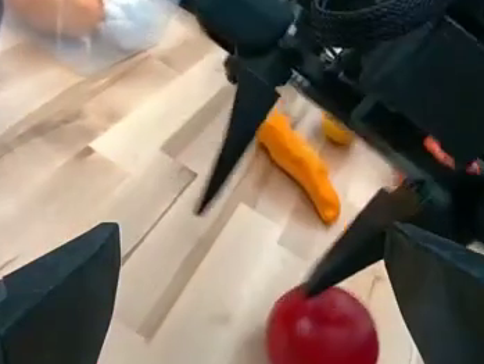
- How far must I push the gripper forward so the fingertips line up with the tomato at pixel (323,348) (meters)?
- 0.11 m.
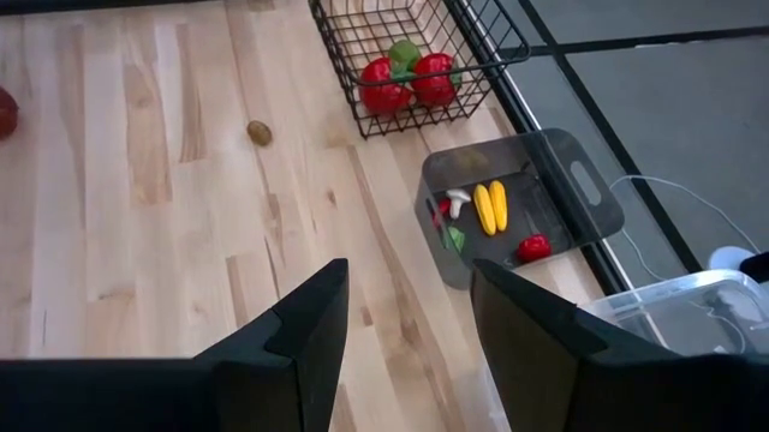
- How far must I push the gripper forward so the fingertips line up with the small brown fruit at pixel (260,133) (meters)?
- 0.38 m.
